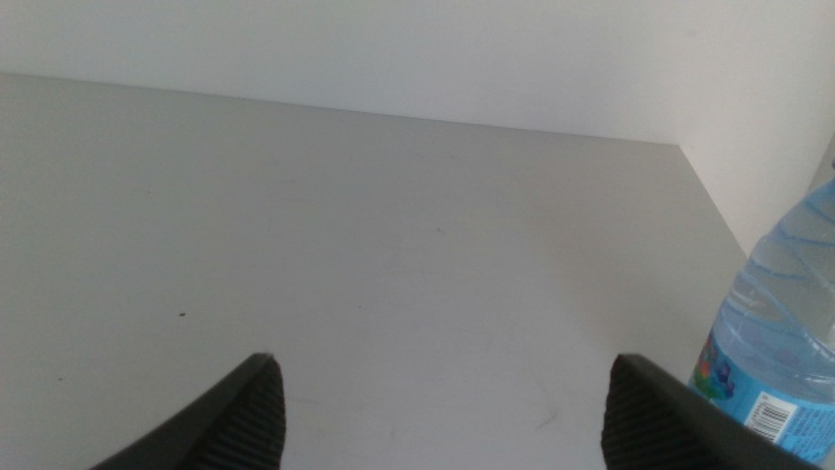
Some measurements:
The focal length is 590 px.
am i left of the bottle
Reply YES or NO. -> YES.
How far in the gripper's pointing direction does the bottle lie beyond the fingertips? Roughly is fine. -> Still 0.11 metres.
